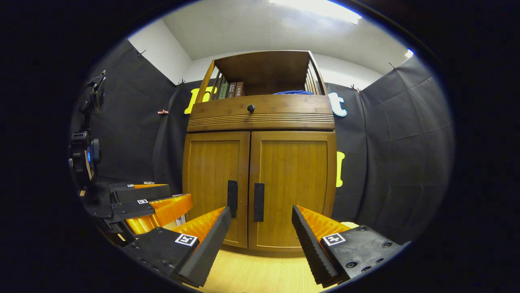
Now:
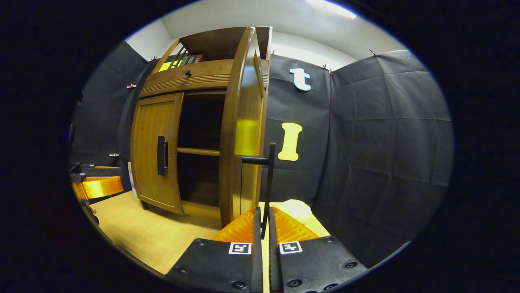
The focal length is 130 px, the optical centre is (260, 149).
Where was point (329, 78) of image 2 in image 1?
[359, 99]
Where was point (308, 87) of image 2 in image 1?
[345, 112]
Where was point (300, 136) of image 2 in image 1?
[343, 163]
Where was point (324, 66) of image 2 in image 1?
[352, 87]
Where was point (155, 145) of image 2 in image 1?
[222, 188]
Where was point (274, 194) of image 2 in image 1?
hidden
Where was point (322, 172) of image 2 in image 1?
[363, 193]
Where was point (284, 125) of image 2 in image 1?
hidden
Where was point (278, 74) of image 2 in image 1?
hidden
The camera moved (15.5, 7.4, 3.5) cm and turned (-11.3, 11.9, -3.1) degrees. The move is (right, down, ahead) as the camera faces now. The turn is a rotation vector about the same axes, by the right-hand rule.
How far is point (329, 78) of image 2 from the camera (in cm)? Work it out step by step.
In image 1: (359, 99)
Lens distortion: too large to triangulate
Depth ≈ 97.9 cm
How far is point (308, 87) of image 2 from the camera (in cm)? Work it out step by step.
In image 1: (345, 112)
Lens distortion: too large to triangulate
Depth ≈ 96.0 cm
